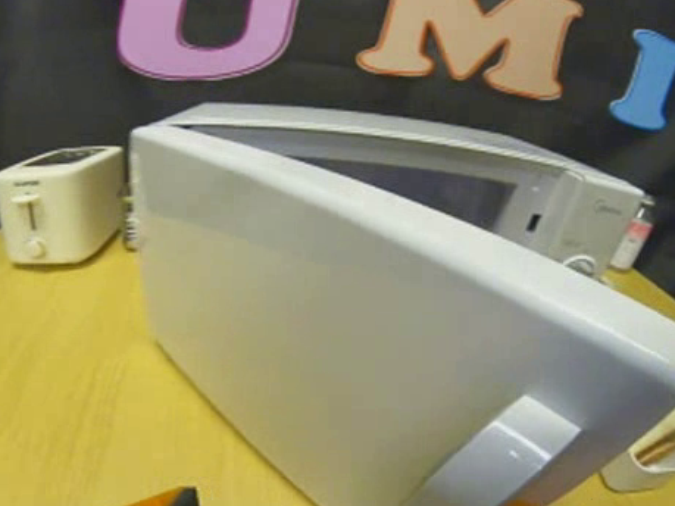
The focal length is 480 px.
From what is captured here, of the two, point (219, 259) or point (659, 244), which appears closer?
point (219, 259)

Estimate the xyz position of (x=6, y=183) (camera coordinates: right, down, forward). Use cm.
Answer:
(-40.0, -11.7, 46.9)

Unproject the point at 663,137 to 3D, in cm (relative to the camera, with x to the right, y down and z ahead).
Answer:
(61.0, -27.9, 71.3)

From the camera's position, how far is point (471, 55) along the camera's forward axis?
26.26 inches

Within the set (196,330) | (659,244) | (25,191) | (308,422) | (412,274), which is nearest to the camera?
(412,274)

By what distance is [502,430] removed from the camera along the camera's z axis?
111 mm

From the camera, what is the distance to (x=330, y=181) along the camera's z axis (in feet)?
0.598

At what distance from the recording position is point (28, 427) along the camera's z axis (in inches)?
11.72

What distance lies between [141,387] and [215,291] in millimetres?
182

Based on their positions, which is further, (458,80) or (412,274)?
(458,80)

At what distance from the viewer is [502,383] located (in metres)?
0.128

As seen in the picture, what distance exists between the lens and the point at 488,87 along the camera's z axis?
704mm

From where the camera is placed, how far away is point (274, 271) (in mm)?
206

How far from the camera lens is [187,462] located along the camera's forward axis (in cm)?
30.0

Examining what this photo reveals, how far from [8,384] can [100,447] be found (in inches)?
5.24

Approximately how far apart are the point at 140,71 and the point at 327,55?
0.937 feet

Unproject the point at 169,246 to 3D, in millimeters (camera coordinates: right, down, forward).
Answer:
(-110, -8, 296)

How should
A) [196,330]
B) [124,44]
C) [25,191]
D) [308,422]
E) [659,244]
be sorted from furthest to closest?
[659,244] > [124,44] > [25,191] > [196,330] > [308,422]

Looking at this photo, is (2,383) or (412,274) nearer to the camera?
(412,274)

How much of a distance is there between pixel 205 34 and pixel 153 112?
0.162 m

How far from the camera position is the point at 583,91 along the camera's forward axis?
0.721 metres

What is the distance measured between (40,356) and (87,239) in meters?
0.228

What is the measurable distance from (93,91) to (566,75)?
0.787m
